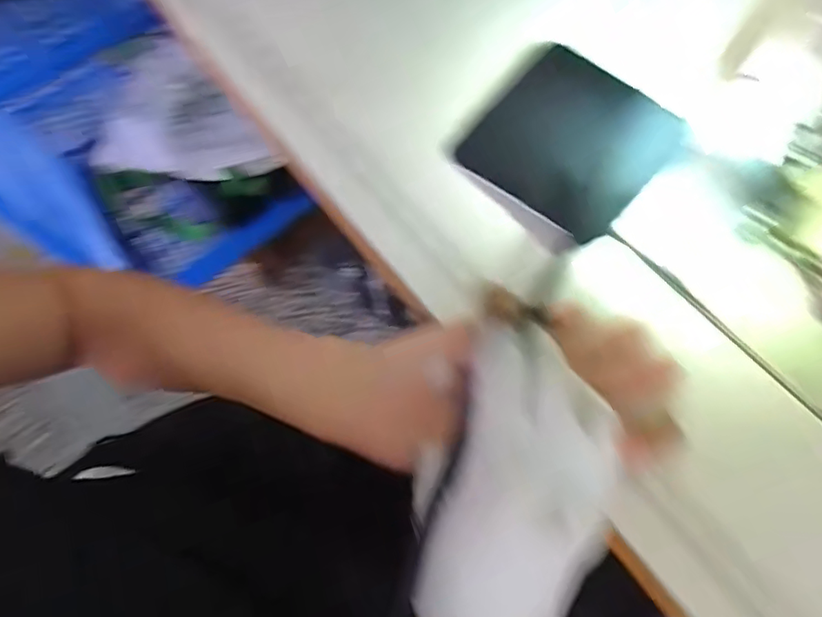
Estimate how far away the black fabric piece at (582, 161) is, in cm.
36.1
